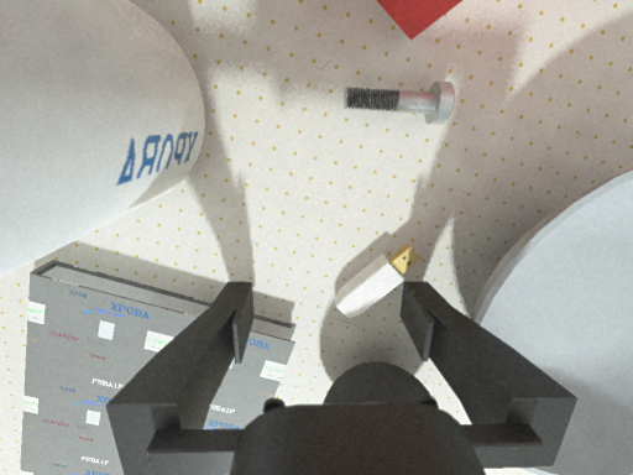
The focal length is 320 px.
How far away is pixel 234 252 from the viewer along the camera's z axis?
0.481ft

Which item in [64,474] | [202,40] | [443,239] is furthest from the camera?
[64,474]

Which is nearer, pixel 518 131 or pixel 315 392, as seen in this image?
pixel 518 131

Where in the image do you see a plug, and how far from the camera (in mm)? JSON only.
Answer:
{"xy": [375, 281], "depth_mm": 142}

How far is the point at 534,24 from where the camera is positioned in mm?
119

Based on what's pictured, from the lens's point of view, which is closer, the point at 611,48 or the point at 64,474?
the point at 611,48

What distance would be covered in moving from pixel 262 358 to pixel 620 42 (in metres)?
0.197

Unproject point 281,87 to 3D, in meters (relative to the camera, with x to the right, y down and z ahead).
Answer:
(-0.014, -0.059, 0.123)

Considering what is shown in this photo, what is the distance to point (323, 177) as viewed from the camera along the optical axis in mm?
136

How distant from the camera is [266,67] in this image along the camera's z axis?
0.397 feet

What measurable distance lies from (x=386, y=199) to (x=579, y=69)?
90 millimetres

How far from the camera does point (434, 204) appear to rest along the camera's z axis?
0.466 ft

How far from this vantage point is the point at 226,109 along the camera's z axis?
125 mm

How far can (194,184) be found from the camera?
13.5 cm

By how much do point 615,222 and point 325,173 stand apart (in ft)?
0.437

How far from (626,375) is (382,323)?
0.133 m

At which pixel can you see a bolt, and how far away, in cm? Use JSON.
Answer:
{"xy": [406, 100], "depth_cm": 11.6}

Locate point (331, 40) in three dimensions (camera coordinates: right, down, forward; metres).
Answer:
(0.006, -0.074, 0.119)

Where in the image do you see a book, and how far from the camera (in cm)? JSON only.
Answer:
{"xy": [105, 350], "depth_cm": 14.6}

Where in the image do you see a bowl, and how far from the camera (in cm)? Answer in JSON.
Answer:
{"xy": [576, 319], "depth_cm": 16.1}

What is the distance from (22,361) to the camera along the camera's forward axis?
163 mm
